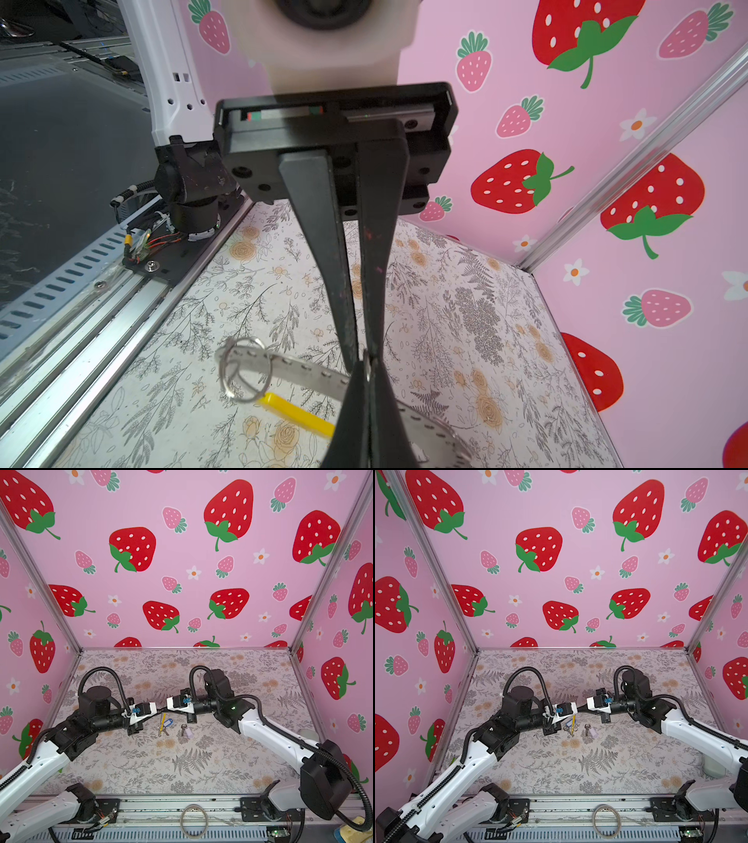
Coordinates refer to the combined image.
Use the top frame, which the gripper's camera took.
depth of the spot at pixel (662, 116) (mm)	538
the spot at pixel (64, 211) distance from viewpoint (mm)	360
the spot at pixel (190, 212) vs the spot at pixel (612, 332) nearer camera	spot at pixel (190, 212)
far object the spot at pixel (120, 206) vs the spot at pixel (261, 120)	spot at pixel (120, 206)
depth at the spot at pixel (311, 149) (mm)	105
